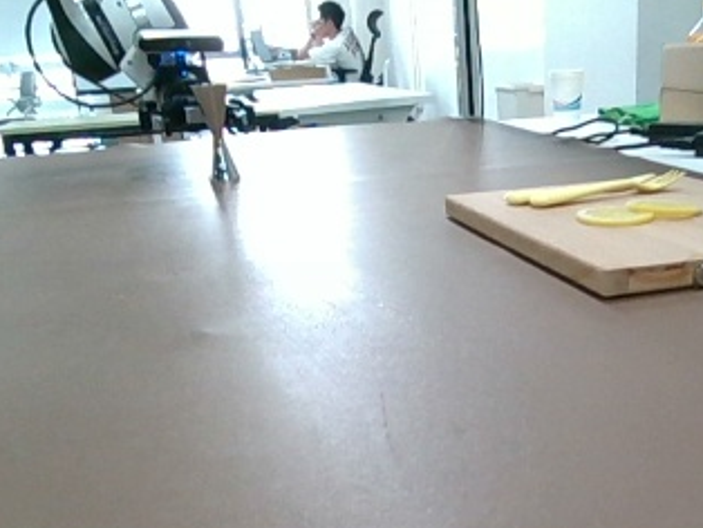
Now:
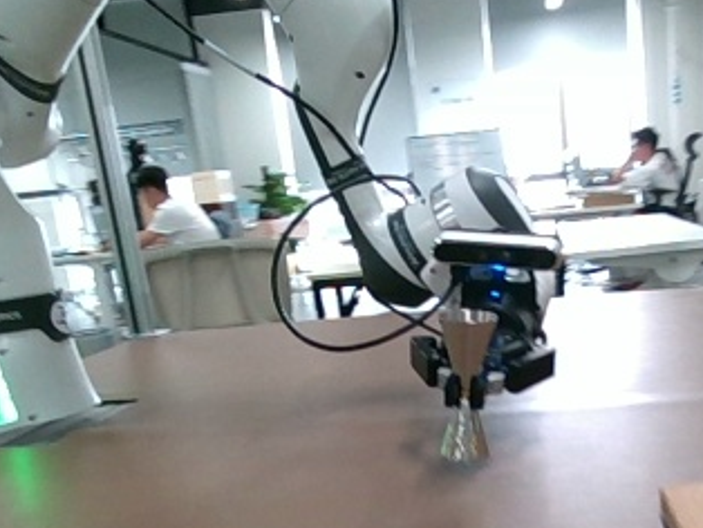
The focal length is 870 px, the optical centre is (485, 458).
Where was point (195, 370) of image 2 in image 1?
out of view
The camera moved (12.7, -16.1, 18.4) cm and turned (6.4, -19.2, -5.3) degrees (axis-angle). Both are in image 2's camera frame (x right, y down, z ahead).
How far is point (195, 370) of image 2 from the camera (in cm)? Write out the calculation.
In image 1: out of view, so can't triangulate
Depth ≈ 125.8 cm
